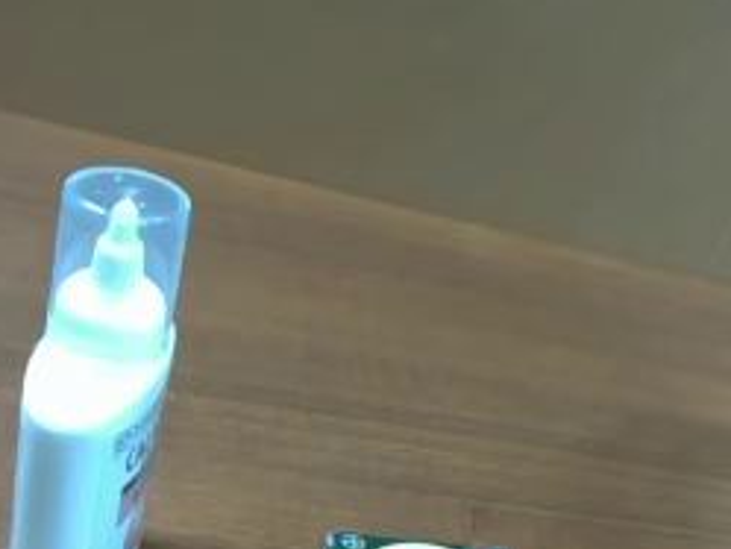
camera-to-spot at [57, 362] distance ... 0.240 meters.
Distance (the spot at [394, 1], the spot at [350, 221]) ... 0.133 meters.
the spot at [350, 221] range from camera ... 0.595 meters.
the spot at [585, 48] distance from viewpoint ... 0.577 meters.
